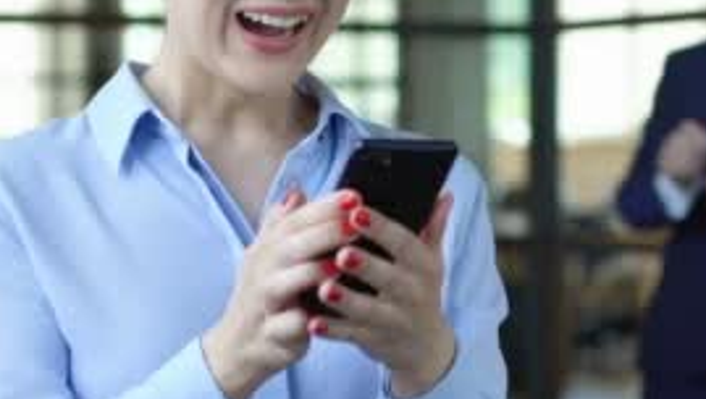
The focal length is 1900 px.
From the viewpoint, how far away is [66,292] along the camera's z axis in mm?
1268

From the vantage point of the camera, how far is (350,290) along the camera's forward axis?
1.14 m

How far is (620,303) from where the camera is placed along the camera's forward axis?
4.84 m

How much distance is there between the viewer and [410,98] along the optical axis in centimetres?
513

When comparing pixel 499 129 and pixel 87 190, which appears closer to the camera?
pixel 87 190

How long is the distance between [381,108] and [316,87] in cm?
368

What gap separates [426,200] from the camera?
1.18 metres

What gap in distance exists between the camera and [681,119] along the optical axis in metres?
3.76

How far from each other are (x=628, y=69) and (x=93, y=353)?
12.0 feet

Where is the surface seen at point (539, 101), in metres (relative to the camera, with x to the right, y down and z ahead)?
(0.51, -0.27, 5.18)

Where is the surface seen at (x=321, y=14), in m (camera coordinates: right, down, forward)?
(-0.02, -0.13, 1.31)

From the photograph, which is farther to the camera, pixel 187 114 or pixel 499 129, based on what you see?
pixel 499 129

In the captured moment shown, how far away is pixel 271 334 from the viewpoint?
115 cm

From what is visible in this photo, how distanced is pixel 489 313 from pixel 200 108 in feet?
0.86

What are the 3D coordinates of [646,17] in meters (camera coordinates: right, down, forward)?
(0.73, -0.45, 4.69)

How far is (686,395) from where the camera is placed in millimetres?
3517

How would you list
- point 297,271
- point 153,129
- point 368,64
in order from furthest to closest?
point 368,64 > point 153,129 > point 297,271

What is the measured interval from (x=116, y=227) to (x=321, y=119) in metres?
0.19

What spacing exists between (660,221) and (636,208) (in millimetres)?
58

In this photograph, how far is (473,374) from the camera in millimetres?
1258

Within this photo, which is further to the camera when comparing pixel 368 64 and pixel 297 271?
pixel 368 64

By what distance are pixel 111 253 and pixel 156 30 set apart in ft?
12.0

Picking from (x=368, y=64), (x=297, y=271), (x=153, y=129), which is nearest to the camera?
(x=297, y=271)
